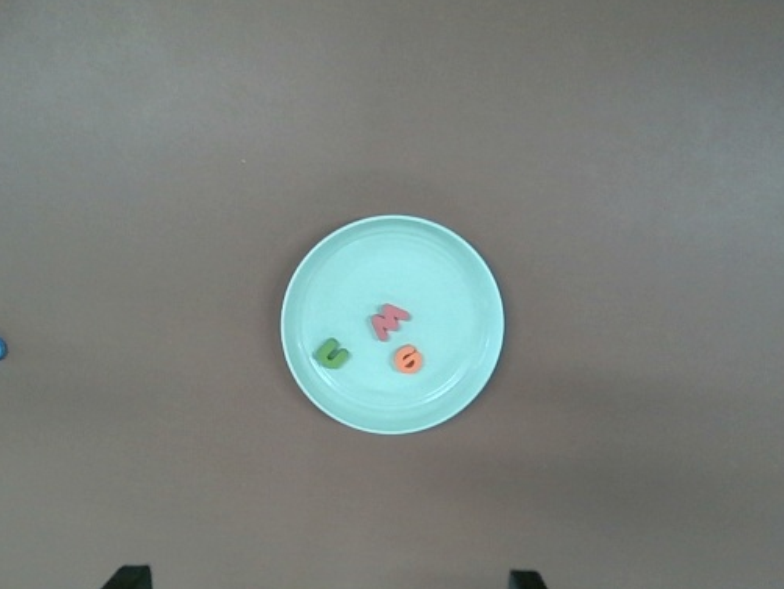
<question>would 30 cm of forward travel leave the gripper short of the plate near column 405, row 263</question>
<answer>Yes</answer>
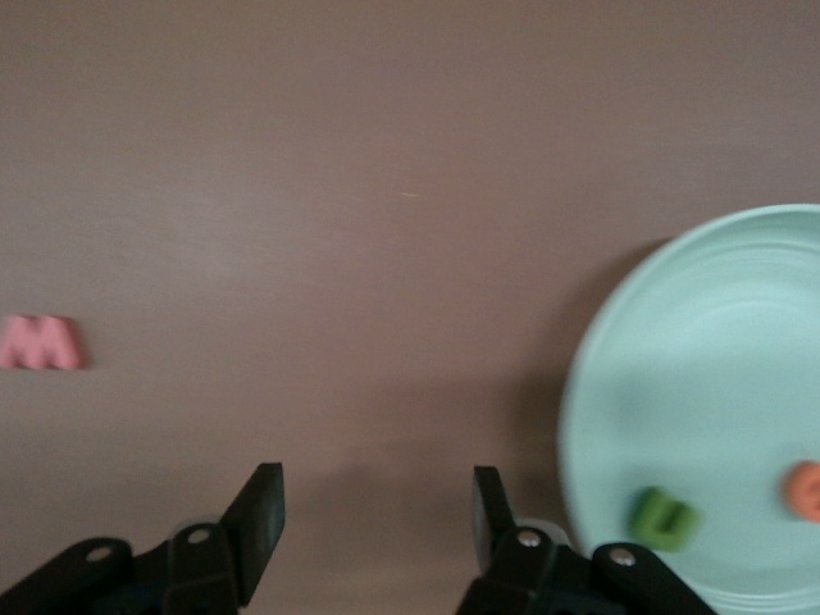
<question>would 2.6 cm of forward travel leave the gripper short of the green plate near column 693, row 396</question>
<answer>Yes</answer>
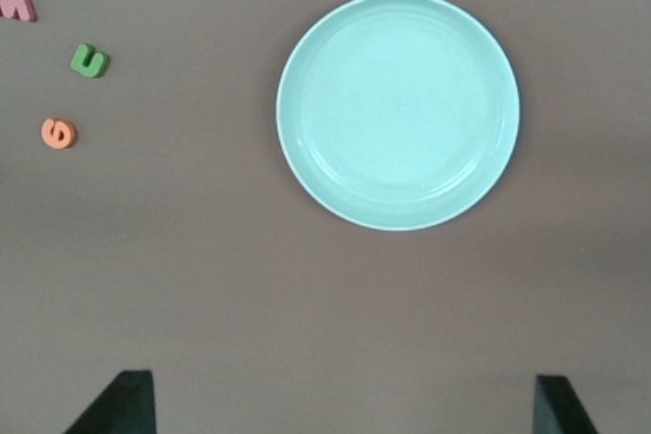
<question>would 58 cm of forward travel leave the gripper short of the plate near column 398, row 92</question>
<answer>No</answer>
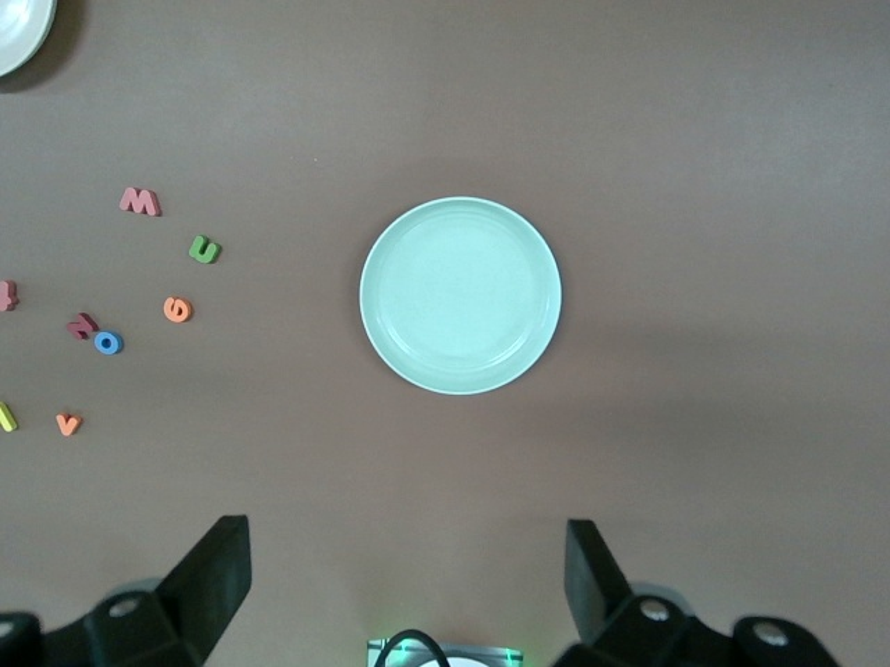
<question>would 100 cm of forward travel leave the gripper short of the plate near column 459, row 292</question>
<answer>No</answer>
